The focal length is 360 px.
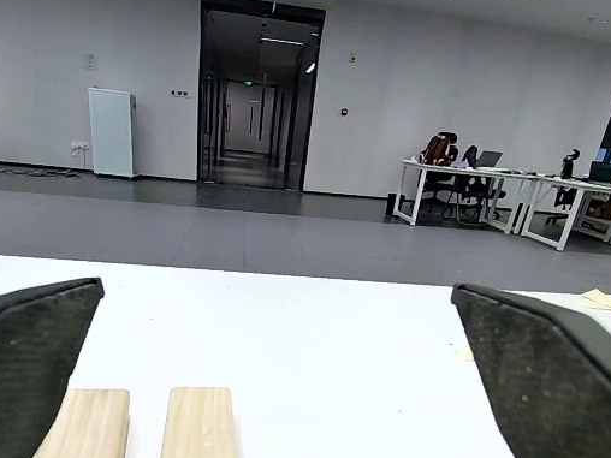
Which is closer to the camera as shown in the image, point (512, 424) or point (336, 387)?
point (512, 424)

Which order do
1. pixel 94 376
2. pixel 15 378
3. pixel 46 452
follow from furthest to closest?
pixel 94 376 > pixel 46 452 > pixel 15 378

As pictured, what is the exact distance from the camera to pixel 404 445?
21.4 cm

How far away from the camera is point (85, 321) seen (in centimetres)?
8.5

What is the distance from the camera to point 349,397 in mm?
249

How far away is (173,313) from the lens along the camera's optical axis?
33.1cm

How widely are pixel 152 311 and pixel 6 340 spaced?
288 millimetres

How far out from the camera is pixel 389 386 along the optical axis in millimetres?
270

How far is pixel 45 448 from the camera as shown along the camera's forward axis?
0.549 ft

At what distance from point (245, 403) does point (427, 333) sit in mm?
210

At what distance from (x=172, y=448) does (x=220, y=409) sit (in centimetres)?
3.4

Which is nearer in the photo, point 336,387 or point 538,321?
point 538,321

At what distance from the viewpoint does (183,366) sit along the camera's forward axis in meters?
0.256

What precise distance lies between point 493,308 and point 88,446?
200 mm

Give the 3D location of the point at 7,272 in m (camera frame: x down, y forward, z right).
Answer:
(0.046, 0.368, -0.319)

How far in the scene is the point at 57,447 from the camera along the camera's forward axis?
169mm

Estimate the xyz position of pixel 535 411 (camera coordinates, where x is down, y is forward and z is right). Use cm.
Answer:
(3.4, 6.8, 4.3)

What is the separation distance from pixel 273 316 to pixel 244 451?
0.166m

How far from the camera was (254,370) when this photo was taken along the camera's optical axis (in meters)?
0.263

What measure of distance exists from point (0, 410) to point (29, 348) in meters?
0.012

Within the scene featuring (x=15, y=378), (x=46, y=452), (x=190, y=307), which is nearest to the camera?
(x=15, y=378)

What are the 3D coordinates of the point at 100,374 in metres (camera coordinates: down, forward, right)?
(0.099, 0.232, -0.140)

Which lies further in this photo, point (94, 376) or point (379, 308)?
point (379, 308)
